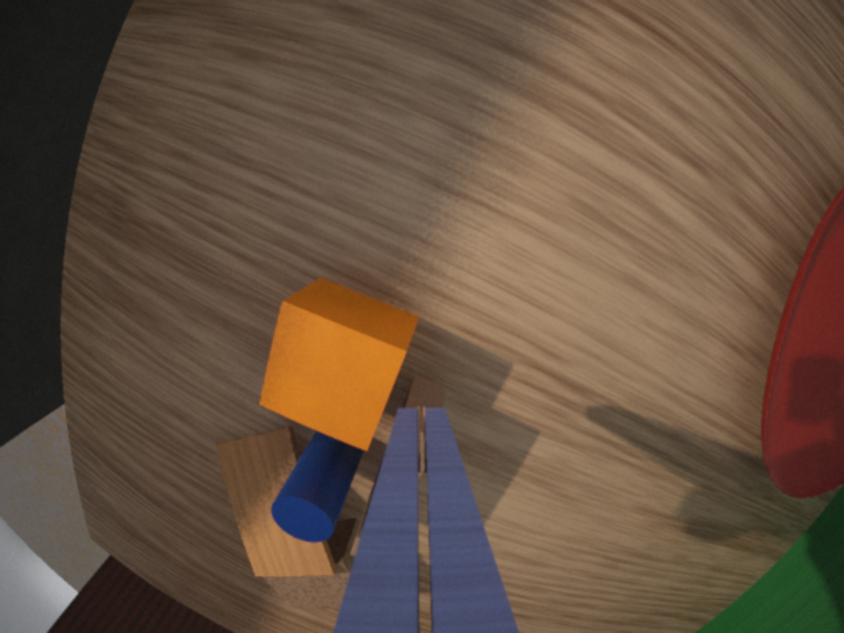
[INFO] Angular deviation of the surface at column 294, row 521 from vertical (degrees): 90
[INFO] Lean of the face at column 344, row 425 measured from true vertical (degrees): 90
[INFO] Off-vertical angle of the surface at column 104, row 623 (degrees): 0
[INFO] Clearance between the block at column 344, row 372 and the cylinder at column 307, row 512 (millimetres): 22
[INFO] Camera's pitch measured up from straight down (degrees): 18
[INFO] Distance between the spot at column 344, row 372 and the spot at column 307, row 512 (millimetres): 67
